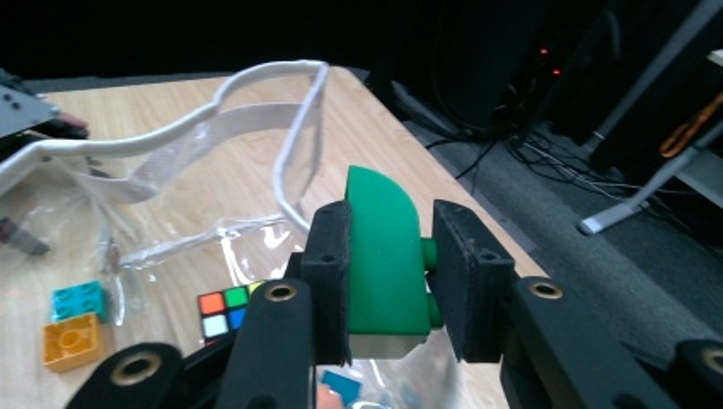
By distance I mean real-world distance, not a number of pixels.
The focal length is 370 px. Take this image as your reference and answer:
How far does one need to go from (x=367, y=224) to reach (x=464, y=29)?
1.612 meters

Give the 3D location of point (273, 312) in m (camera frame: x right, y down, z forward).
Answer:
(-0.015, 0.018, 0.063)

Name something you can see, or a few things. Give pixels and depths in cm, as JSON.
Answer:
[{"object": "teal brick", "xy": [79, 299], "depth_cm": 29.5}, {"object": "orange brick", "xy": [72, 339], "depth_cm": 27.9}]

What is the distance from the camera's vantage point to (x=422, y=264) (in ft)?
0.309

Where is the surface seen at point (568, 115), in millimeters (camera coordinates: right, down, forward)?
(1107, -478, 1970)

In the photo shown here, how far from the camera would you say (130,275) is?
337 mm

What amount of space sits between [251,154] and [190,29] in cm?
86.3

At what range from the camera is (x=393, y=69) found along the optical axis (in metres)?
1.665

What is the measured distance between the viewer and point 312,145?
0.333 metres

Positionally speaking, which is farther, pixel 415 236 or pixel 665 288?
pixel 665 288

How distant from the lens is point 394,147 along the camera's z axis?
0.556m

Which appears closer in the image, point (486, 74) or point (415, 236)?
point (415, 236)

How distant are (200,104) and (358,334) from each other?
521 mm

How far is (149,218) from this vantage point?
0.383 metres

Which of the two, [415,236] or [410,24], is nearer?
[415,236]

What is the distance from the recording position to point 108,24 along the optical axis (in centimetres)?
97.2

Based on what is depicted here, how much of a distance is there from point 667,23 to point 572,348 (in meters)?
2.125

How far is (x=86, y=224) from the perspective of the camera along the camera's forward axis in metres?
0.363
